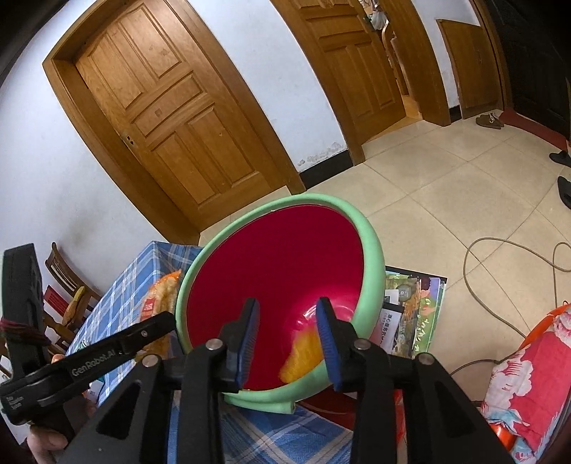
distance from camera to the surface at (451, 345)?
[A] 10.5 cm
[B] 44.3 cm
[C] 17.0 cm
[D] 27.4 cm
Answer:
B
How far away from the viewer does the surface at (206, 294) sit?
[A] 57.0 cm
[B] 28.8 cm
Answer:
B
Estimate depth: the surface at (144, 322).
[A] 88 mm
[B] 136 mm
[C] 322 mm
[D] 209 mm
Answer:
B
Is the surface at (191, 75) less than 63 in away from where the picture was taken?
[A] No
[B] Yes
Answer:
B
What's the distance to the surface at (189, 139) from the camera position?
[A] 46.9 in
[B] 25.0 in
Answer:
A
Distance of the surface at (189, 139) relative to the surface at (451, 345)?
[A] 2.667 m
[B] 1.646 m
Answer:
B
